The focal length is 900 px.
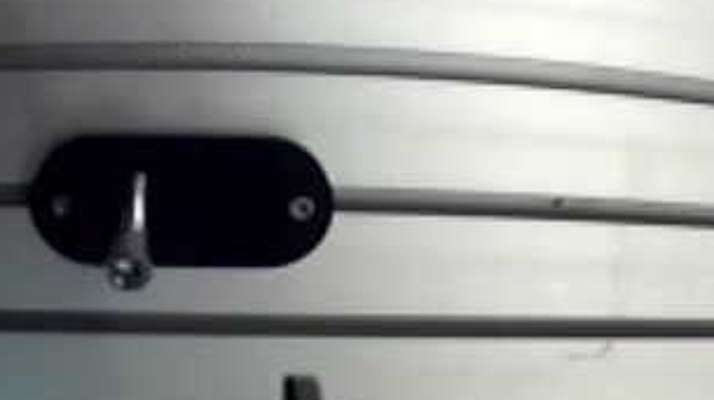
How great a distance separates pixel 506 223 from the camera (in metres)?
0.334

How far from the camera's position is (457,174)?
0.324m

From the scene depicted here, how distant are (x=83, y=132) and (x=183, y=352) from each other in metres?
0.092

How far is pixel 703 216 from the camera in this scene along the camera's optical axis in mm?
352

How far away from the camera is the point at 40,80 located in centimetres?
29.1

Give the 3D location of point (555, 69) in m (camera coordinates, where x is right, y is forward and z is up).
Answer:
(0.073, 0.323, 0.049)

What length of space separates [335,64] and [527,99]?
70 mm

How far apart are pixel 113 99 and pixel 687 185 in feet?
0.721

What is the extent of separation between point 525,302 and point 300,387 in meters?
0.203

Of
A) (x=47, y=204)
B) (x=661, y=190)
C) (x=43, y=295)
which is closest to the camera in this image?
(x=47, y=204)

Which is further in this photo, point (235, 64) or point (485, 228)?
point (485, 228)

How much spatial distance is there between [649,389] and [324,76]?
0.195m

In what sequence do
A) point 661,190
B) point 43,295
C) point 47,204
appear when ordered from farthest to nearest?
point 661,190, point 43,295, point 47,204

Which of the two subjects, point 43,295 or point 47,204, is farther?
point 43,295

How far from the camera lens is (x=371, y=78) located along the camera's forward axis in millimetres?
309

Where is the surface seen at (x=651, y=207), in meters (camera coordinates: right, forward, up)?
(0.118, 0.346, -0.001)

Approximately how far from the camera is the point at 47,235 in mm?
297

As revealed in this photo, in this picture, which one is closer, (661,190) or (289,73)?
(289,73)

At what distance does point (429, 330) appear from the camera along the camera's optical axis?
13.71 inches

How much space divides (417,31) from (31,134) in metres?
0.138

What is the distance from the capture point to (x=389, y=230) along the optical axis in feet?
1.077

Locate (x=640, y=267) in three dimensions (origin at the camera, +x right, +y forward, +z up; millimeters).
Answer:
(115, 349, -25)

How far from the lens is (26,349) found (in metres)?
0.321
